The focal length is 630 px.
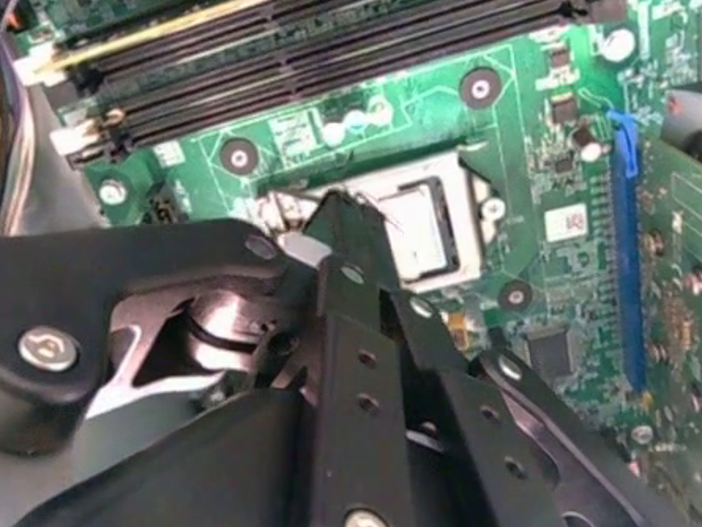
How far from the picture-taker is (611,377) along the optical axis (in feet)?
0.805

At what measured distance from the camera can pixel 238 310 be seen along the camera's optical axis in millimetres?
111

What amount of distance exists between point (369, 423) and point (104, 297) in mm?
39

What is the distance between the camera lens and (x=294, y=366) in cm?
10.0

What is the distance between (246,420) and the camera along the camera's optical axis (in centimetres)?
8.0

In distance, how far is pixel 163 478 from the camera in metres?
0.066

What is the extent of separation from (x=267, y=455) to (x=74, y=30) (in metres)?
0.151

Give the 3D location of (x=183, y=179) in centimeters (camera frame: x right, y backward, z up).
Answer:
(-5.4, -20.0, 2.7)

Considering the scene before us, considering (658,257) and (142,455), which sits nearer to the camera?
(142,455)

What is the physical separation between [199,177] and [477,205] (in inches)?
3.55

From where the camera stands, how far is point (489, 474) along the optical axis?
0.271 feet

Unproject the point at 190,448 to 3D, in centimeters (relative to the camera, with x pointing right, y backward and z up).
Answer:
(-1.9, -7.1, -2.2)

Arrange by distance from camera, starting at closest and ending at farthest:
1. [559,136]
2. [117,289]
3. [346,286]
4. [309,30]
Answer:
1. [117,289]
2. [346,286]
3. [309,30]
4. [559,136]

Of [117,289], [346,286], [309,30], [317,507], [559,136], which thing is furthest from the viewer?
[559,136]

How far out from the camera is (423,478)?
8.5 centimetres

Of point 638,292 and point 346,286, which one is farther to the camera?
point 638,292

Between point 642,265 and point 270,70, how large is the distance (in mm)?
130

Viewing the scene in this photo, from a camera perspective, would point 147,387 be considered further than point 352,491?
Yes

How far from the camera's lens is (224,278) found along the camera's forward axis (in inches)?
4.06

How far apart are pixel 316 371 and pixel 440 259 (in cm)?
12.8

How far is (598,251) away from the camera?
0.218 metres

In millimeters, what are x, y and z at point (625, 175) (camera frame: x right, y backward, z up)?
(80, -190, 26)

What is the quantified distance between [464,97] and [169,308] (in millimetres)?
124
